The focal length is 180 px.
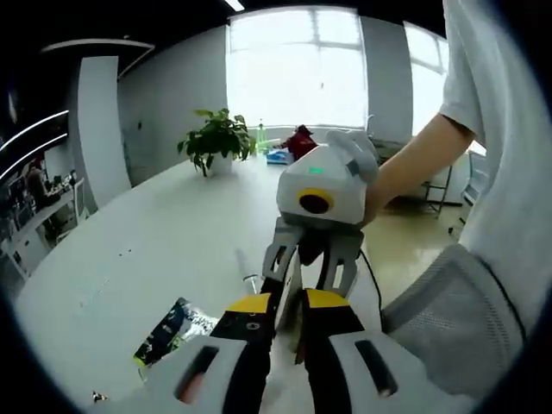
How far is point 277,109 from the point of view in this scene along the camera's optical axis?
2086 millimetres

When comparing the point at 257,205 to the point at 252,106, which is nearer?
the point at 257,205

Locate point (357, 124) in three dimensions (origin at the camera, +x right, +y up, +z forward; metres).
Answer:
(0.998, 1.049, 2.010)

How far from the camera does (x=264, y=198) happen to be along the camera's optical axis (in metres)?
0.63

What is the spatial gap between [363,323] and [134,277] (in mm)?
469

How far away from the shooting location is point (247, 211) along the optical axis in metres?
0.55

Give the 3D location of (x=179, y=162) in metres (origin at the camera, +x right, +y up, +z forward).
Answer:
(-1.565, 0.694, 2.503)

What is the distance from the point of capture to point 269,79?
1.89 meters

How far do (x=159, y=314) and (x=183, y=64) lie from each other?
2997 millimetres

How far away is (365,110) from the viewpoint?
6.130 ft

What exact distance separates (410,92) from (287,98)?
1.65 m

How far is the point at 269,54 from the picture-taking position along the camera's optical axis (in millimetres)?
1708

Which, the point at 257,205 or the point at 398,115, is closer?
the point at 257,205

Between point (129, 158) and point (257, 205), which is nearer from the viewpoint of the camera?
point (257, 205)

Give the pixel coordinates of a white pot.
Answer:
(222, 164)

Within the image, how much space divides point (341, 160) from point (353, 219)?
48 mm

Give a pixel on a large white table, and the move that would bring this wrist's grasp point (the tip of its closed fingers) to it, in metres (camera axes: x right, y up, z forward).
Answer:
(155, 233), offset (-0.369, -0.029, 0.328)

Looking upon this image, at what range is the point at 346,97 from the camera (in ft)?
6.11

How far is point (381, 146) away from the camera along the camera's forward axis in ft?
5.52
